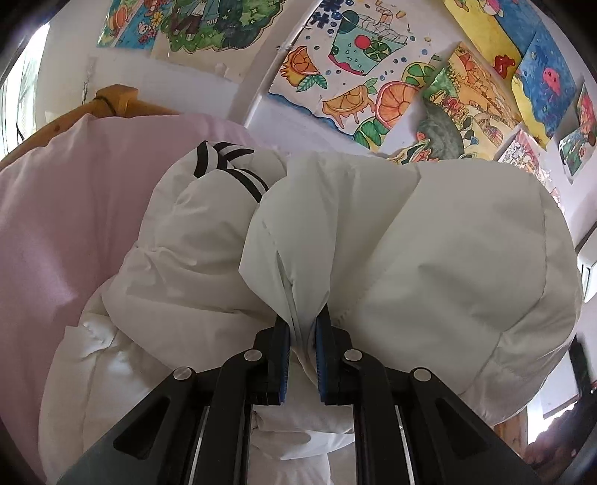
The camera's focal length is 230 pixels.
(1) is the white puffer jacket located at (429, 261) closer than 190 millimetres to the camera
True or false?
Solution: true
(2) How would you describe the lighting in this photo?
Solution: The lighting is soft and somewhat dim overall, with a brighter area at the left edge.
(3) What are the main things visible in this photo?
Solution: White padded garment, pink fabric, colourful pictures, black gripper jaws
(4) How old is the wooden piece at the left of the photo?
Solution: Its age cannot be determined from the photo.
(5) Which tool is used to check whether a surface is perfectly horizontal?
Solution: A spirit level
